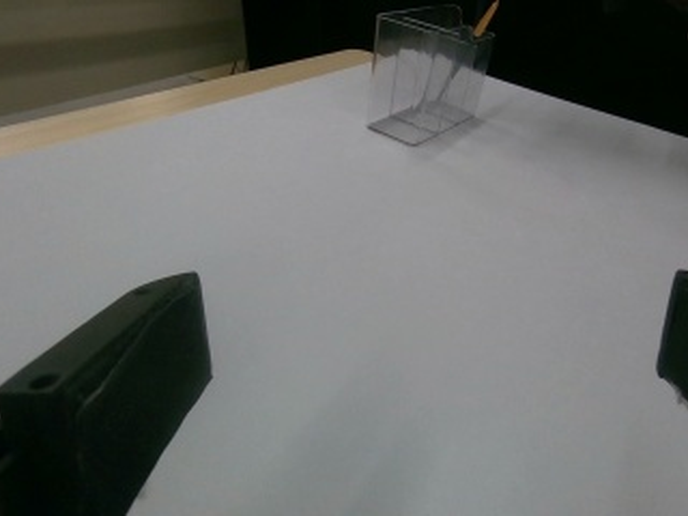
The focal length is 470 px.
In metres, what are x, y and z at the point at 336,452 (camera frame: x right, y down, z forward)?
(-0.003, 0.080, 0.193)

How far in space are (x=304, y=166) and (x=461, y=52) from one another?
17.9 cm

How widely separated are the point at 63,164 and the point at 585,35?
0.760m

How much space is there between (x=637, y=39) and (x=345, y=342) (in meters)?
0.733

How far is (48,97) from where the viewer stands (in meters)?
1.409

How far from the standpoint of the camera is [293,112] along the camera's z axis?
0.465 meters

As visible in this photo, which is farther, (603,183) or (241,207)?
(603,183)

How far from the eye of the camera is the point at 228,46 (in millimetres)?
1803

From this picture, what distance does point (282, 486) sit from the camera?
0.594 ft

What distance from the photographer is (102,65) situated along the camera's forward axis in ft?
4.864

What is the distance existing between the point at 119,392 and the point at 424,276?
0.235m

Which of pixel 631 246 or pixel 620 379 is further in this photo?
pixel 631 246

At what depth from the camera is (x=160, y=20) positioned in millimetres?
1553

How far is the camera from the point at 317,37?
1.213m

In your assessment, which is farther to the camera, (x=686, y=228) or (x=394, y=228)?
(x=686, y=228)

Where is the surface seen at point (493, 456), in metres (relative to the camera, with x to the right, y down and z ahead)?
(0.064, 0.086, 0.195)

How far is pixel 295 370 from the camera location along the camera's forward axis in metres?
0.224
